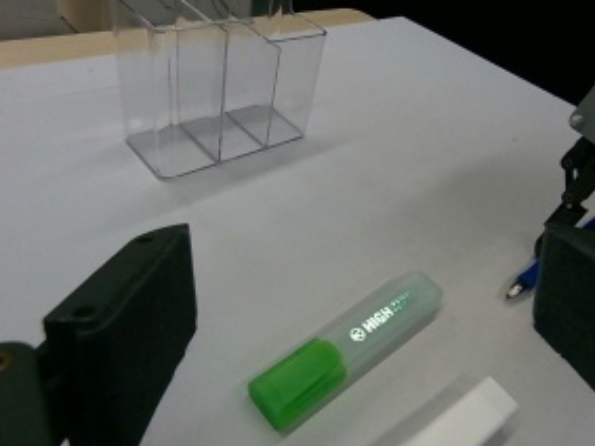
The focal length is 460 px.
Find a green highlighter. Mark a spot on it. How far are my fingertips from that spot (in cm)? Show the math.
Where the fingertips would meet: pixel (369, 247), depth ≈ 11.4 cm
Green highlighter: pixel (297, 386), depth ≈ 20.1 cm
Forward = object depth - fingertip depth = 20.1 - 11.4 = 8.7 cm
Right of the fingertips ≈ -2.4 cm
Down from the fingertips ≈ 6.7 cm
Straight-line distance = sqrt(forward^2 + right^2 + down^2) = sqrt(8.7^2 + (-2.4)^2 + 6.7^2) = 11.2 cm
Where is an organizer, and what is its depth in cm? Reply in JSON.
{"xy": [219, 51], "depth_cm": 26.6}
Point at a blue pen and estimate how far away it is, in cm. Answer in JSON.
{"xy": [524, 285], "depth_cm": 29.3}
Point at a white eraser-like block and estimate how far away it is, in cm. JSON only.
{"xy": [461, 430], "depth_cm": 19.2}
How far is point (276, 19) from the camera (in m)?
0.329
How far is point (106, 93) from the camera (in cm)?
36.6
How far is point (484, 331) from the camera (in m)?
0.261
